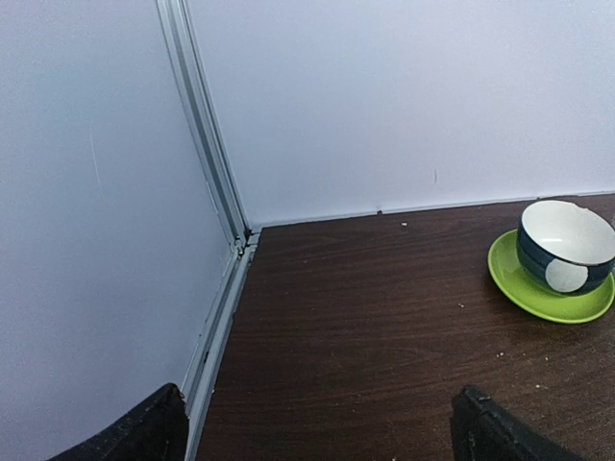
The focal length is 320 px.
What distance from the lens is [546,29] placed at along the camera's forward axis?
0.31 meters

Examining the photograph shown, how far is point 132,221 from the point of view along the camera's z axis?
26.1 centimetres

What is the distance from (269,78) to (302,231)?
0.711 ft

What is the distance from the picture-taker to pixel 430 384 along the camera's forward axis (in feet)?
0.76

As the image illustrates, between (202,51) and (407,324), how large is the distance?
41.6 cm

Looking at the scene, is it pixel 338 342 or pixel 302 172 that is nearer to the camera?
pixel 338 342

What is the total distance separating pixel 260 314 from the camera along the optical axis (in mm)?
332

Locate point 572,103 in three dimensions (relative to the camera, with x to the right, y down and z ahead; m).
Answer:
(0.394, -0.211, 0.358)

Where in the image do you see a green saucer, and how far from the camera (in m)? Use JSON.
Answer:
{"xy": [538, 300], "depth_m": 0.260}

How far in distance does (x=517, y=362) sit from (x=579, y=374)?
6.1 cm

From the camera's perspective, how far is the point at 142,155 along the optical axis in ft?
0.93

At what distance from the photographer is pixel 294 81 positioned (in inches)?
15.27

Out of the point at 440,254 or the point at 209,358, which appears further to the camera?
the point at 440,254

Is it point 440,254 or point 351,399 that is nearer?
point 351,399

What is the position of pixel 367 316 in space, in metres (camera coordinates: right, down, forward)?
(0.050, 0.074, 0.306)

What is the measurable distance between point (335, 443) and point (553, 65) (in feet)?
1.76

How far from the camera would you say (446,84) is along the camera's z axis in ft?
1.23

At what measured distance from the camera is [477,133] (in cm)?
40.8
